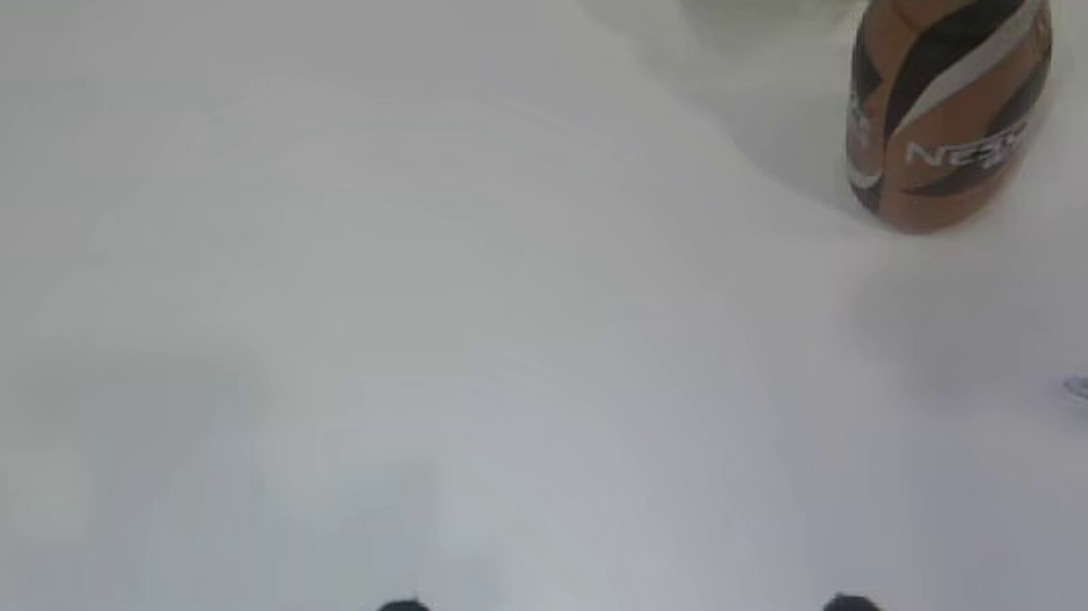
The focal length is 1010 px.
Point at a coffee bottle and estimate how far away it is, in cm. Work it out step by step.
Position in the image: (955, 39)
Edges: (853, 89), (1041, 89)
Span in pixels = 1041 − 853 = 188 px
Actual span ≈ 5.2 cm
Distance from the camera = focal length × actual span / span in pixels = 1010 × 5.2 / 188 = 27.9 cm
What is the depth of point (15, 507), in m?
0.411
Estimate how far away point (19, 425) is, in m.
0.420
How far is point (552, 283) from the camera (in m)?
0.388
